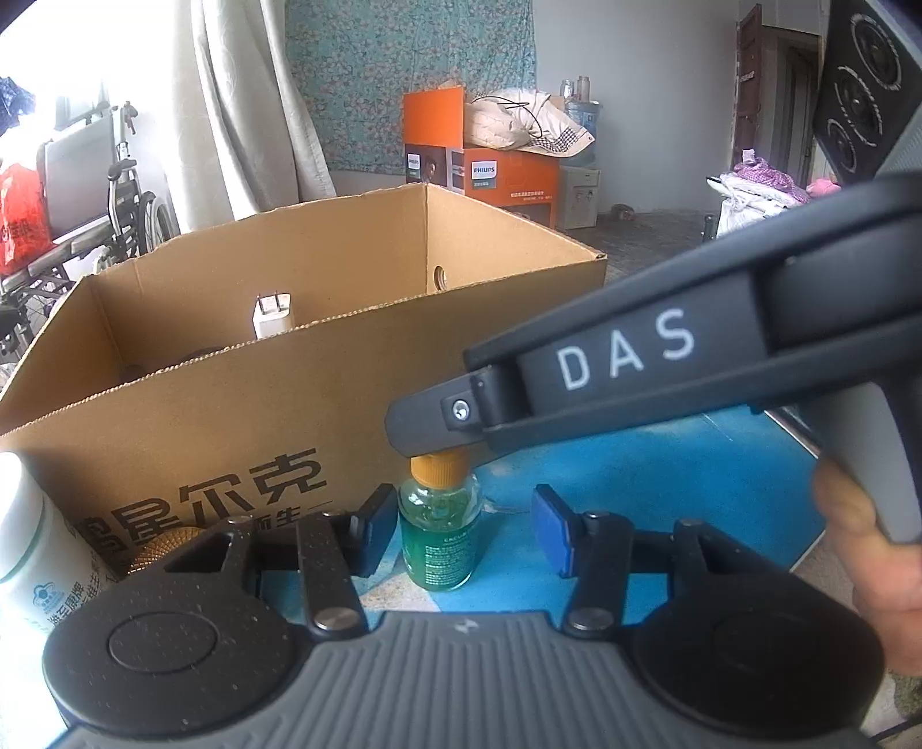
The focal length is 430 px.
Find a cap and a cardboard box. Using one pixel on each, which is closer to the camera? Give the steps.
Cap: at (446, 469), depth ≈ 13.8 cm
Cardboard box: at (513, 180), depth ≈ 140.2 cm
Compare the depths: 13.8 < 140.2
Answer: cap
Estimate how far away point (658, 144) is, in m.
2.458
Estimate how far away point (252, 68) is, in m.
0.859
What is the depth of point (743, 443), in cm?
26.5
